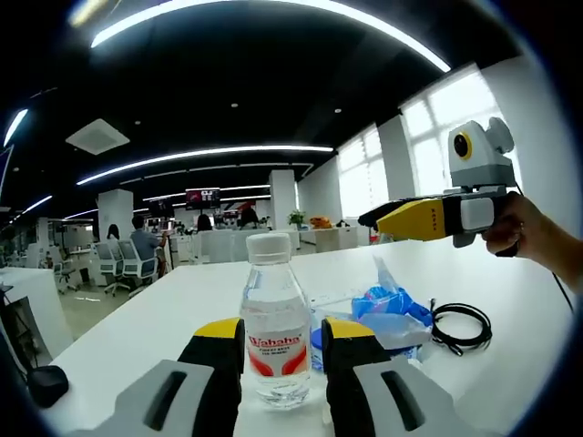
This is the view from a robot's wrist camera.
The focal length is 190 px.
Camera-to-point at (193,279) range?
0.67 metres
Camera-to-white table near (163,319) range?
0.34 metres
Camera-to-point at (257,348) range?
0.12 metres
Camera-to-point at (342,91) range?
2.43 metres
